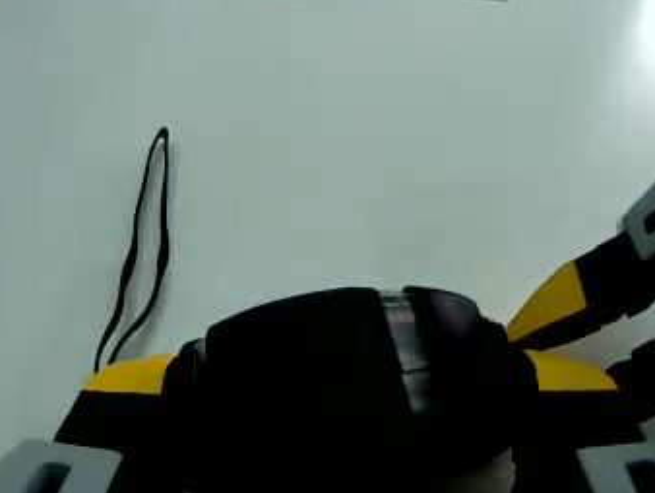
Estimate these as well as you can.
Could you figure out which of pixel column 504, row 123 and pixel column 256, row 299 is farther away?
pixel column 504, row 123

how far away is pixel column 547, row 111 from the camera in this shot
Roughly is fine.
~10 inches

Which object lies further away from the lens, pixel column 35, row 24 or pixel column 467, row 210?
pixel column 35, row 24

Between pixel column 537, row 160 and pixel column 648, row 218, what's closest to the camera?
pixel column 648, row 218

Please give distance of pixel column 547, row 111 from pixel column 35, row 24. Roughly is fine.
~19 inches

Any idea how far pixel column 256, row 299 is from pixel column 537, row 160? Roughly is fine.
~7 inches

